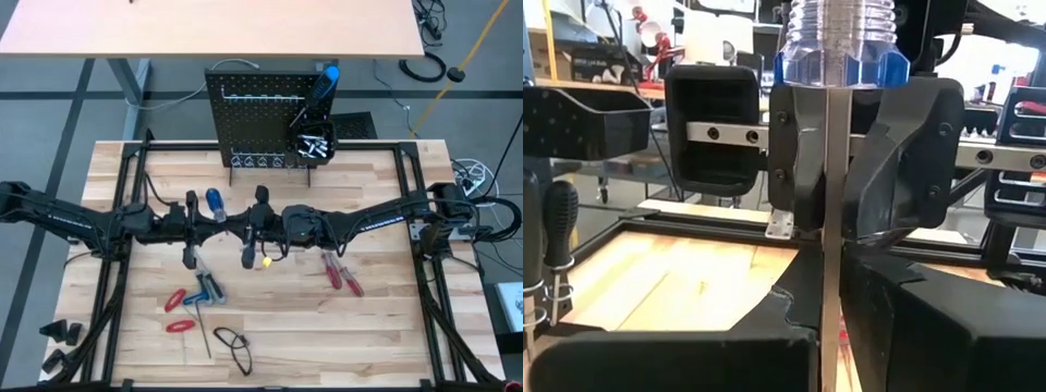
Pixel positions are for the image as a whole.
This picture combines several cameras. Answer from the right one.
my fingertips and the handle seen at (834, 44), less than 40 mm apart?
no
